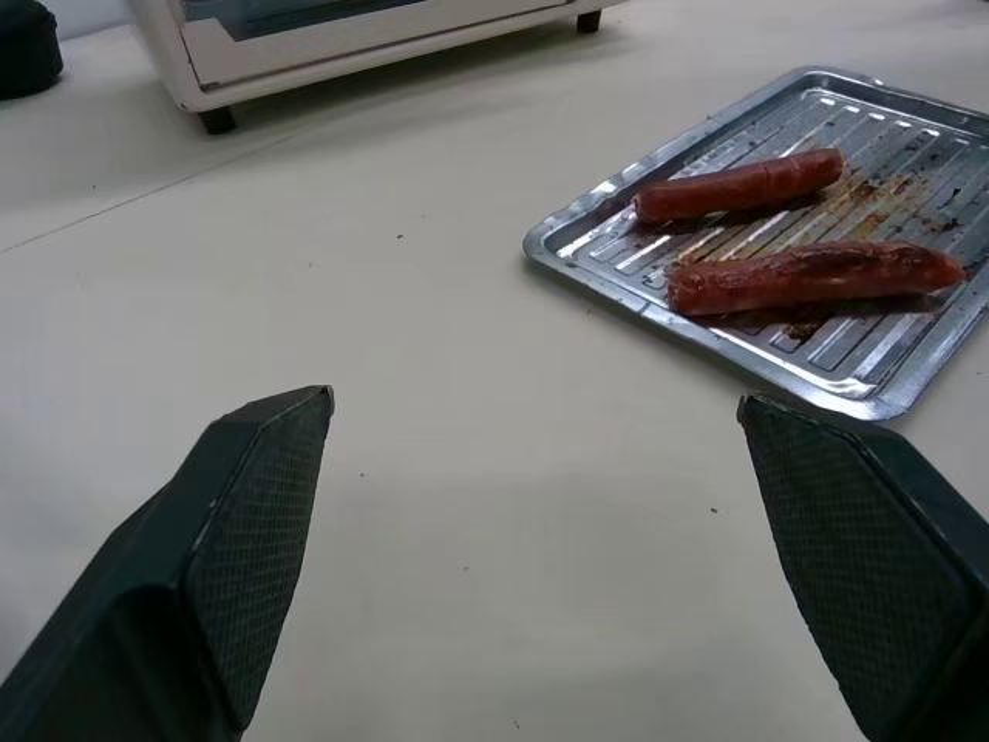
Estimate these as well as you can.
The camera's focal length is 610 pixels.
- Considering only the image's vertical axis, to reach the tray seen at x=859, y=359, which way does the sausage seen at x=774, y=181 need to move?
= down
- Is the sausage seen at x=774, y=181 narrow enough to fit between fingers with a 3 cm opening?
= yes
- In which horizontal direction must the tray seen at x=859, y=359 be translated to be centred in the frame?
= left
